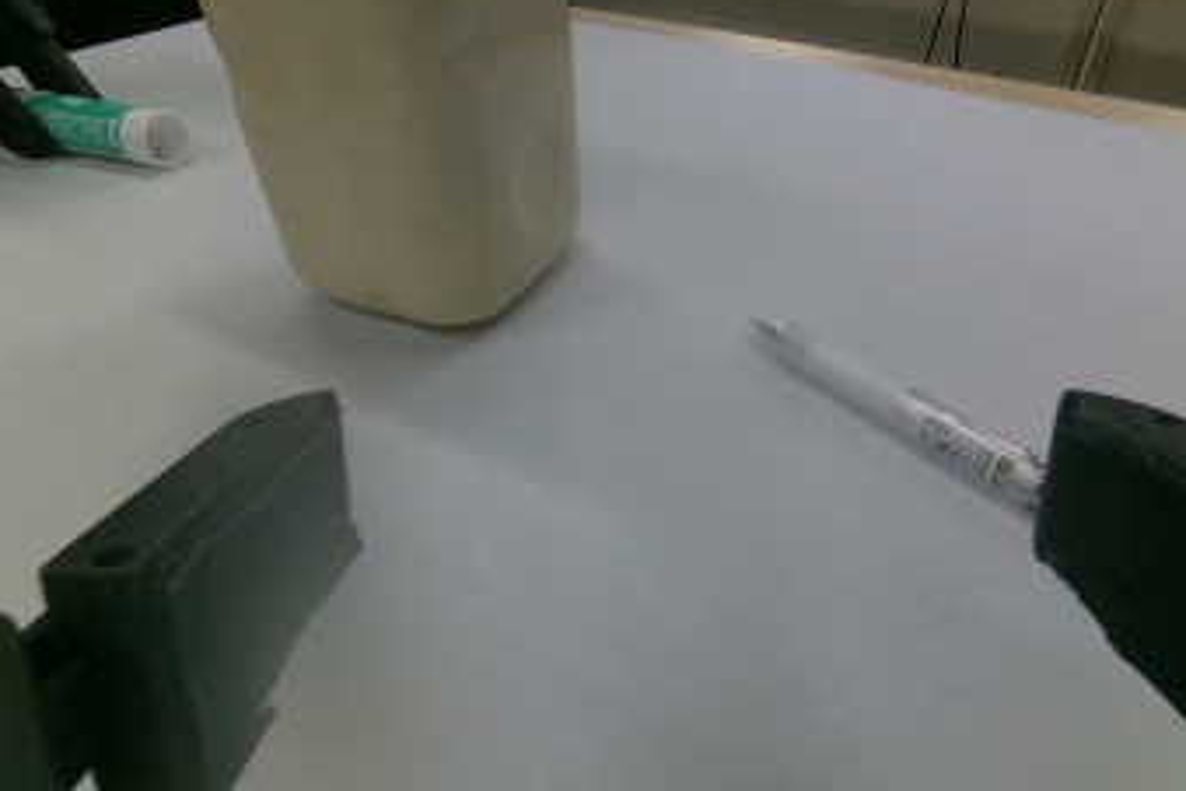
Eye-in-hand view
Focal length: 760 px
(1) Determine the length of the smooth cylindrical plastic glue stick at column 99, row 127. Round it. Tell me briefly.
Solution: I'd say 7 cm.
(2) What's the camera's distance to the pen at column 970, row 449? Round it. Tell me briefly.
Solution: Roughly 18 cm.
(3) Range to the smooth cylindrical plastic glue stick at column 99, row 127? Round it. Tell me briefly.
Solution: The depth is 33 cm.
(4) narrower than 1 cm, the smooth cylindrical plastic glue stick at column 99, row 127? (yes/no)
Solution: no
